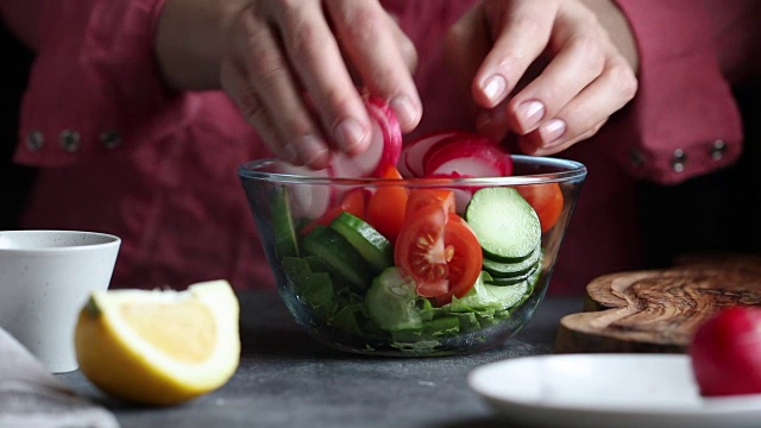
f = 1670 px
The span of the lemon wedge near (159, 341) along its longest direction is 0.064 m.
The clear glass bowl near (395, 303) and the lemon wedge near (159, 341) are 0.126 m apart.
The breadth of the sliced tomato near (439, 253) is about 0.035 m.
